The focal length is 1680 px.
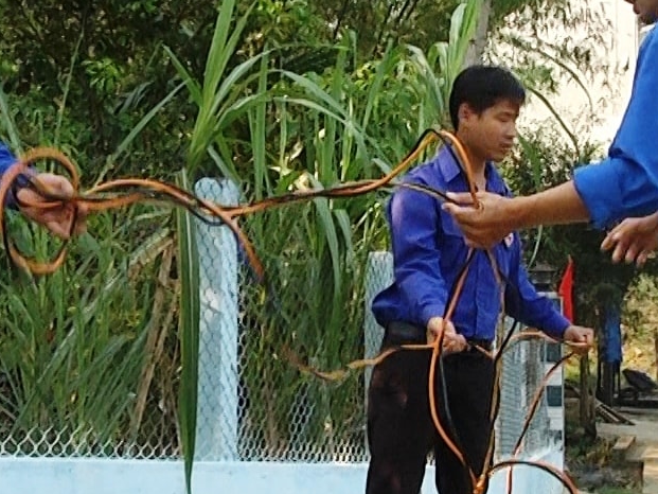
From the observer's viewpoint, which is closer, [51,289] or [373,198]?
[51,289]

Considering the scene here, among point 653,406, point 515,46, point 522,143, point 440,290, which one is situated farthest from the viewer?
point 653,406

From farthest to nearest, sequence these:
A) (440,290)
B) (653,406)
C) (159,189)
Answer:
1. (653,406)
2. (440,290)
3. (159,189)

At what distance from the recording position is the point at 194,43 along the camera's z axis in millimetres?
9085

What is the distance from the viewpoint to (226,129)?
264 inches

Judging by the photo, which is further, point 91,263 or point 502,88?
point 91,263

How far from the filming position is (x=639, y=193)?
3279mm

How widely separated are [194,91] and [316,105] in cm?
46

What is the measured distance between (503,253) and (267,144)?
7.36 ft

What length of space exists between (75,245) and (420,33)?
33.2 feet

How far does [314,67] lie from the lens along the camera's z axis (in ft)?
28.6

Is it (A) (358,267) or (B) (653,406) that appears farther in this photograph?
(B) (653,406)

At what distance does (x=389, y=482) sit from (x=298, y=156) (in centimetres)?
240

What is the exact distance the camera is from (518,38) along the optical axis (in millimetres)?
21656

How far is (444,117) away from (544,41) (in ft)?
52.3

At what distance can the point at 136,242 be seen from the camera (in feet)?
20.1

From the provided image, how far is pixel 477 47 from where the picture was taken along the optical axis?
15786 millimetres

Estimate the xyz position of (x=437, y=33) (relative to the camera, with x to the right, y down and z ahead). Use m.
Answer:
(1.06, -2.09, 16.30)

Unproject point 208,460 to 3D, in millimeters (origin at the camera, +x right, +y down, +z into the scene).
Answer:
(-439, 774, 6130)

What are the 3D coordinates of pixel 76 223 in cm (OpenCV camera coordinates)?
(-49, -5, 325)

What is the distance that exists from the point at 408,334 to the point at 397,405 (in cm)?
21

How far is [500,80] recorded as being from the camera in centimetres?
481

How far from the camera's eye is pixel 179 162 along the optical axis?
24.6ft
